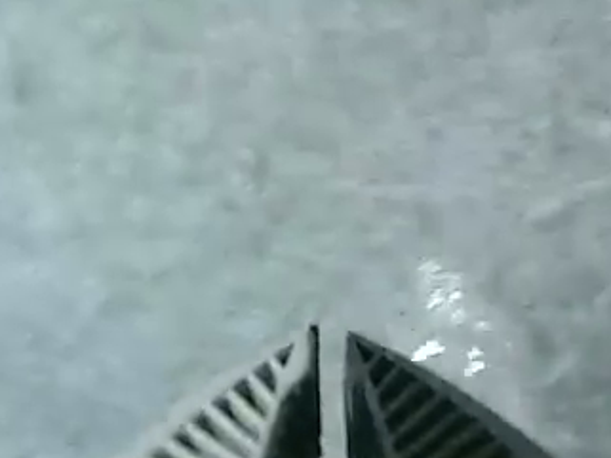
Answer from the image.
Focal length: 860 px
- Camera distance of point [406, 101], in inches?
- approximately 11.5 in
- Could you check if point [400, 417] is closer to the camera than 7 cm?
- no
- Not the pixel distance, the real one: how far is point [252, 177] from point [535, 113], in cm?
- approximately 9.8 cm
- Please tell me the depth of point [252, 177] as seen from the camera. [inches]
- approximately 11.6 in
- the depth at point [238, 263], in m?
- approximately 0.283 m
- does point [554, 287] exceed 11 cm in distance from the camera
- yes
